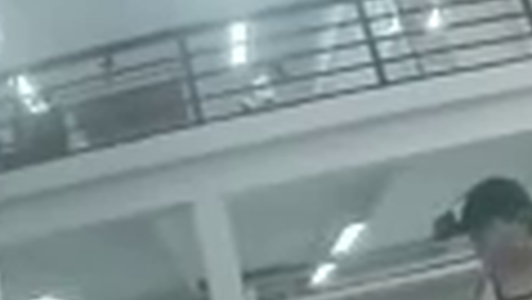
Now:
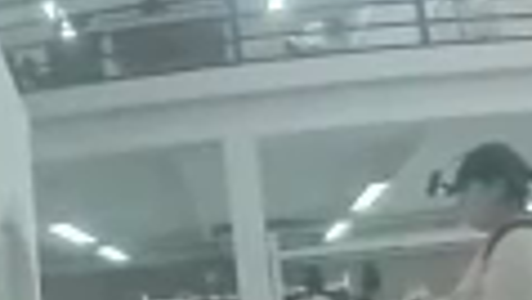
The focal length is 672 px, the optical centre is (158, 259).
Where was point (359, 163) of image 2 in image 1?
[329, 210]
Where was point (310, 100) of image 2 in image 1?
[276, 152]
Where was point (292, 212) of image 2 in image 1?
[269, 264]
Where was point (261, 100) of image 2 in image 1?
[227, 158]
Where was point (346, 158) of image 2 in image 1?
[315, 207]
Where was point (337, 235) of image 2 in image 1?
[322, 279]
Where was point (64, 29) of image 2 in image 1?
[32, 104]
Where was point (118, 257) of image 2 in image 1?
out of view
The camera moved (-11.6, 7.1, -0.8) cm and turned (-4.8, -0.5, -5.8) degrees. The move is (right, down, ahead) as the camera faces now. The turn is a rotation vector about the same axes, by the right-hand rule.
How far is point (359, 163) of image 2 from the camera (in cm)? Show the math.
In image 1: (329, 210)
Lens distortion: too large to triangulate
Estimated depth ≈ 569.4 cm
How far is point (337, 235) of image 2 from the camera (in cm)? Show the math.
In image 1: (322, 279)
Lens distortion: small
Corrected for the turn = (322, 279) rotated by (4.8, 0.5, 5.8) degrees = (328, 240)
Parallax in x = 328 - 337 = -9 px, too small to triangulate
Estimated depth ≈ 604.9 cm
